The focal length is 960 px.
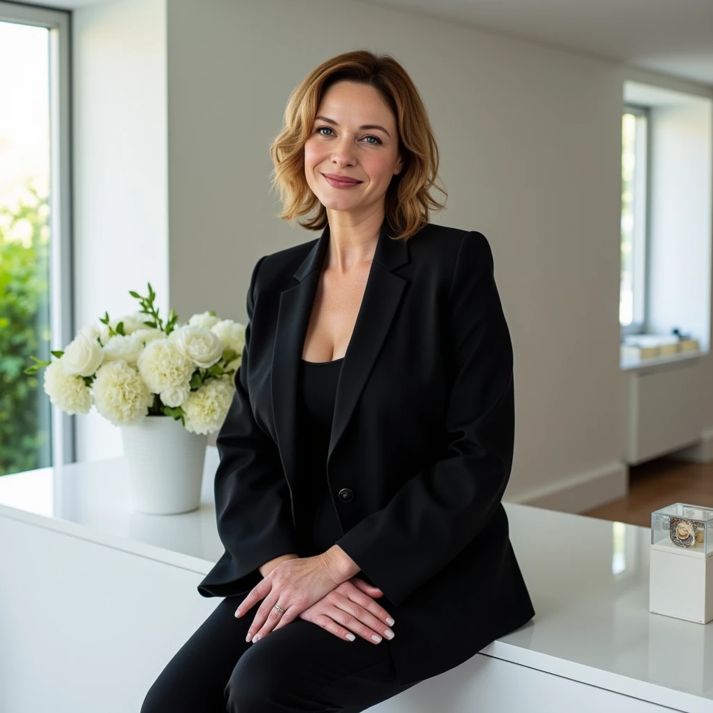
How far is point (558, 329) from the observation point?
5.17m

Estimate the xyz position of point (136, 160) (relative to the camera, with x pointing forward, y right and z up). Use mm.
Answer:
(3404, -778, 694)

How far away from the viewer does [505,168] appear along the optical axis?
15.7 feet

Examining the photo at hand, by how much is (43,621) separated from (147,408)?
622 mm

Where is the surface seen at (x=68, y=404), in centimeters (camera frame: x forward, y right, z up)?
(221, -66, -11)

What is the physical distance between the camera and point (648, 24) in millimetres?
4561

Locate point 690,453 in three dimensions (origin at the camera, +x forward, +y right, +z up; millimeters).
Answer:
(6667, 2315, -675)

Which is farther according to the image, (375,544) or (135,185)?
(135,185)

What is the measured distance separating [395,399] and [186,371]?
2.37 feet

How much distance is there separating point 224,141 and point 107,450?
1221 mm

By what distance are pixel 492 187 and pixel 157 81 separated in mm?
1960

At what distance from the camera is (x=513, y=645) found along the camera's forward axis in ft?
5.06

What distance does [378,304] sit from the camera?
1644mm

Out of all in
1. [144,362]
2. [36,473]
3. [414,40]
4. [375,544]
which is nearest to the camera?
[375,544]

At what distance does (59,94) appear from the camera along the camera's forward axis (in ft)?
11.8

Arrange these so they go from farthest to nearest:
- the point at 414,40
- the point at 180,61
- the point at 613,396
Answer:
the point at 613,396, the point at 414,40, the point at 180,61

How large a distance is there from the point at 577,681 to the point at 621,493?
4446 mm

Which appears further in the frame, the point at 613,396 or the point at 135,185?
the point at 613,396

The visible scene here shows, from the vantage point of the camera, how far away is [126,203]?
11.3ft

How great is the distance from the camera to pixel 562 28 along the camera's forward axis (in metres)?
4.58

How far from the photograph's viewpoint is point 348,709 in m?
1.48

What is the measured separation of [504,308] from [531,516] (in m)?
2.60

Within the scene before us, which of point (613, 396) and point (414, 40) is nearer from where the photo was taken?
point (414, 40)
